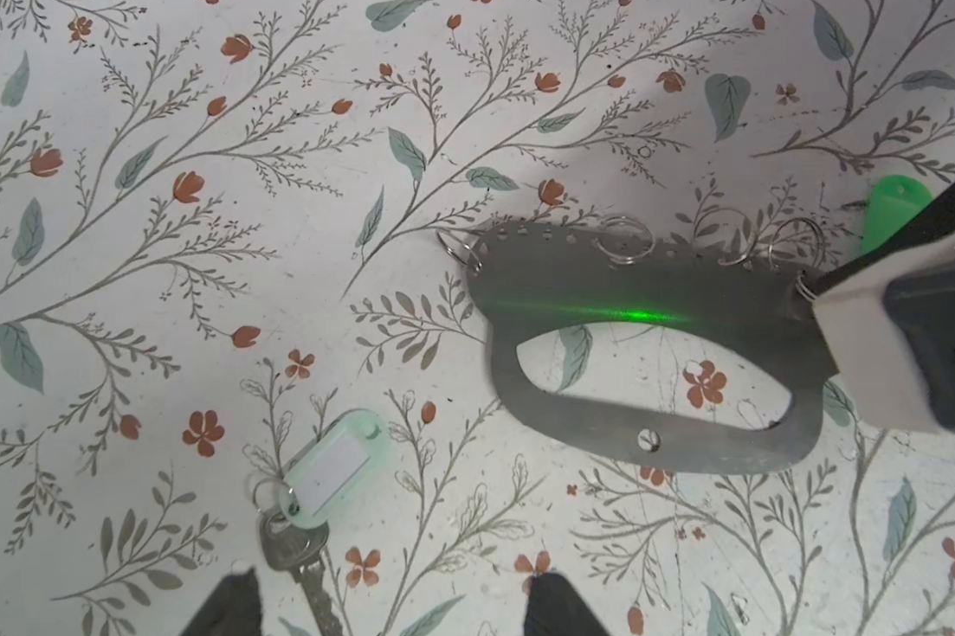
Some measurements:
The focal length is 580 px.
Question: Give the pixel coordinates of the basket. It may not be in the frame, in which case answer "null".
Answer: null

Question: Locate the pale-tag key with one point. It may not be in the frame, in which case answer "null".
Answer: [307, 541]

